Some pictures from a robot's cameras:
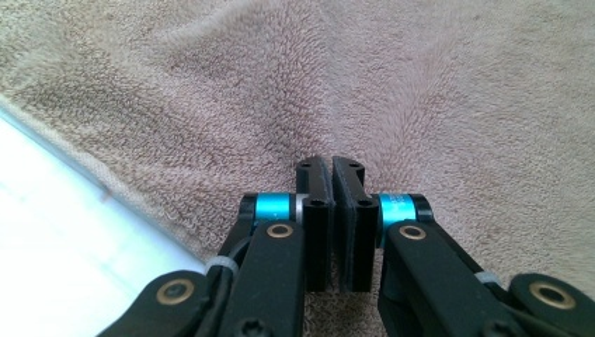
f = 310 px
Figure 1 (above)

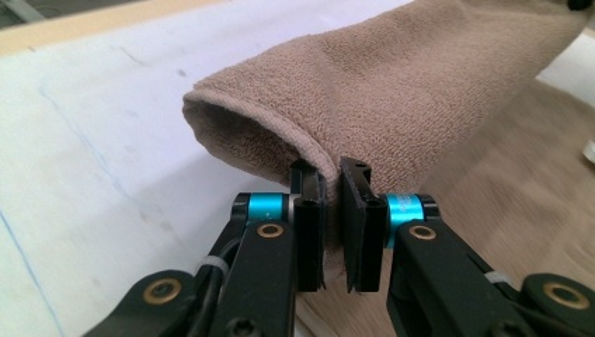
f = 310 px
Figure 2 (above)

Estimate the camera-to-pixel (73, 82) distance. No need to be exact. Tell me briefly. The camera is 23 centimeters from pixel (73, 82).
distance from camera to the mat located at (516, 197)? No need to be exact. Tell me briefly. I'd say 22 centimeters.
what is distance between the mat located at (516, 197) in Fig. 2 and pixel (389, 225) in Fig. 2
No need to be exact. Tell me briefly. Somewhere around 19 centimeters.
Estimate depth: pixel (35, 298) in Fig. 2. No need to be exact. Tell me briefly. The depth is 14 centimeters.
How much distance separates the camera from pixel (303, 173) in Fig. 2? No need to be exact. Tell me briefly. 10 centimeters from the camera.
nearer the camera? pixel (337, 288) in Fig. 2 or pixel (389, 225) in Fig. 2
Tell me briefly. The nearer one is pixel (389, 225) in Fig. 2.
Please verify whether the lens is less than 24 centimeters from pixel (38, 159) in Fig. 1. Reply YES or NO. YES
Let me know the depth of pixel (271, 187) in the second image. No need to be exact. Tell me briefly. Pixel (271, 187) in the second image sits about 20 centimeters away.
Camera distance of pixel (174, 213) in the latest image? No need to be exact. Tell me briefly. 18 centimeters from the camera.
